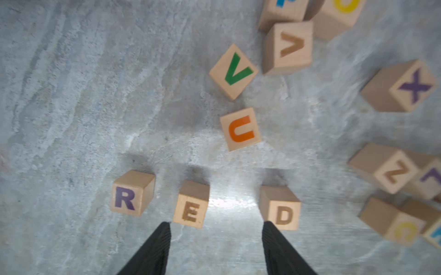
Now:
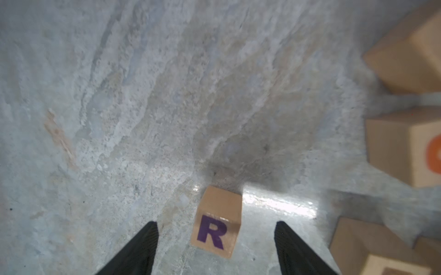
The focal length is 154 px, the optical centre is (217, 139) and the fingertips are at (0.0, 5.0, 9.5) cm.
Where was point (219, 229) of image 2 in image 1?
[129, 195]
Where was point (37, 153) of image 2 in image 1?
out of view
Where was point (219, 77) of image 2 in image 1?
[128, 91]
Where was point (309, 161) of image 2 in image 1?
[194, 145]
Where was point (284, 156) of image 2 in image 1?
[178, 143]
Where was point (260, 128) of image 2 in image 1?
[160, 125]
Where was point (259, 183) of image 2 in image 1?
[166, 164]
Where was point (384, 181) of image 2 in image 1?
[238, 153]
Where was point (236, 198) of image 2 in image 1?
[148, 175]
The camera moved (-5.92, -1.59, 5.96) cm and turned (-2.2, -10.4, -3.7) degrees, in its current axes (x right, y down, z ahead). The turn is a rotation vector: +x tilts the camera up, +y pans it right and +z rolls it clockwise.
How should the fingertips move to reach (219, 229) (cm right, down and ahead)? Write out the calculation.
In image 1: (129, 195)
Lens distortion: small
Without the rotation = (129, 195) rotated by (2.2, 10.4, 3.7) degrees = (161, 180)
Parallax in x = 161 − 219 = -58 px
Pixels from centre = 161 − 217 = -56 px
Depth = (focal length × move right − pixels from centre × move ahead) / parallax = (154 × (-5.92) − (-56) × 5.96) / (-58) = (-911.68 − (-333.76)) / (-58) = -577.92 / (-58) = 10.0 cm
Right of the camera ≈ 0.1 cm
Down from the camera ≈ 5.4 cm
Offset = (right, down, depth) − fingertips = (0.1, 5.4, 10.0) − (0.0, 5.0, 9.5) = (0.1, 0.4, 0.5) cm
Between the fingers? yes
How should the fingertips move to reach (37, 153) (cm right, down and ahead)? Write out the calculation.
In image 1: out of view, so can't triangulate
Estimated depth ≈ 15.9 cm
Right of the camera ≈ -18.7 cm
Down from the camera ≈ 1.3 cm
Offset = (right, down, depth) − fingertips = (-18.7, 1.3, 15.9) − (0.0, 5.0, 9.5) = (-18.7, -3.7, 6.4) cm
Between the fingers? no
